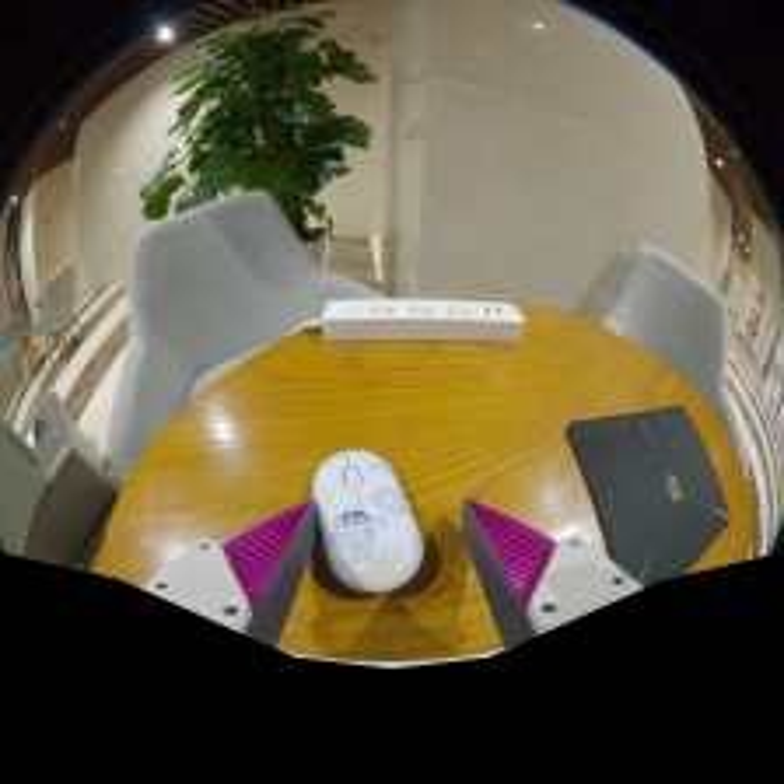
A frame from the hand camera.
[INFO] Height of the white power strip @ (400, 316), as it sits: 1.1in
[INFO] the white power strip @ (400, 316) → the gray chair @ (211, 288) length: 26.3in
